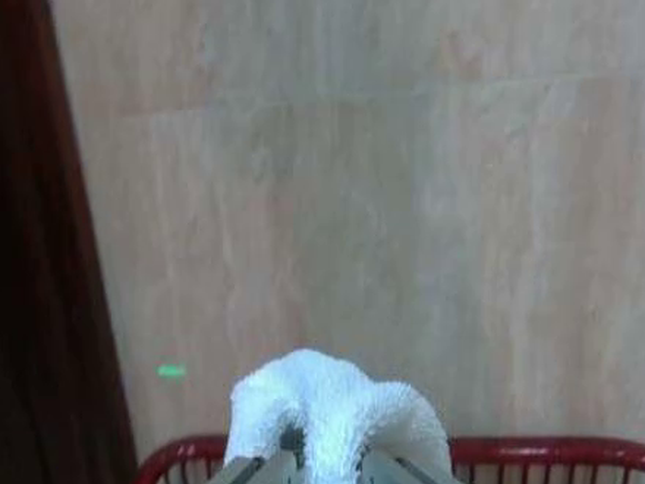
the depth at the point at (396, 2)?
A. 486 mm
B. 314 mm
B. 314 mm
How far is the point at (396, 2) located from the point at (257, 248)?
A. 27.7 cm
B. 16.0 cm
B. 16.0 cm
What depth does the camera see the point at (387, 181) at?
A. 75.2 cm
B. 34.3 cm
B. 34.3 cm
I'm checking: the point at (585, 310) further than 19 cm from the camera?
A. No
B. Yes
B. Yes
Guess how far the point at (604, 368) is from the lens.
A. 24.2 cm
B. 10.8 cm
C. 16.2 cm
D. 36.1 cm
D. 36.1 cm
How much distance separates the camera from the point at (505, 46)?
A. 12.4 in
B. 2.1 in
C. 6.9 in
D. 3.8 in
A. 12.4 in
